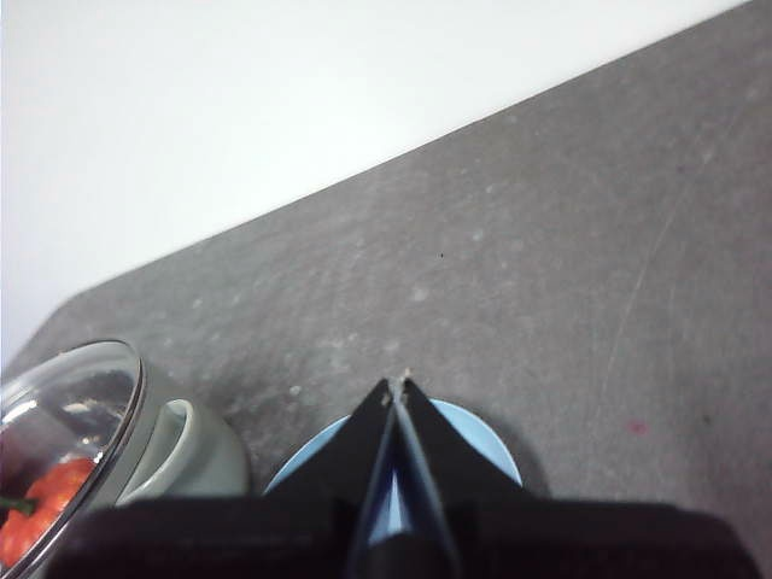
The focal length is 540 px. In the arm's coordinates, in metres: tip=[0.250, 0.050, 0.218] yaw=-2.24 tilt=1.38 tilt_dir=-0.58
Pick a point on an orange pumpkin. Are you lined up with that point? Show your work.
Orange pumpkin: pixel (40, 508)
Going straight down, the gripper lands: below the image
Error right in the image ≈ -0.309 m
Error up in the image ≈ 0.124 m
Image right, in the arm's axes = (cos(yaw), sin(yaw)) = (cos(-2.24), sin(-2.24)) = (-0.620, -0.784)
Image up, in the arm's axes = (-sin(yaw), cos(yaw)) = (0.784, -0.620)
Move = error right · image right + error up · image up = -0.309 · (-0.620, -0.784) + 0.124 · (0.784, -0.620) = (0.289, 0.165) m
Target = tip + move = (0.250, 0.050) + (0.289, 0.165) = (0.539, 0.215) m
Distance to move = √(0.289² + 0.165²) = 0.333 m
Lined up (within 0.02 m)? 0.333 ≥ 0.02, so no
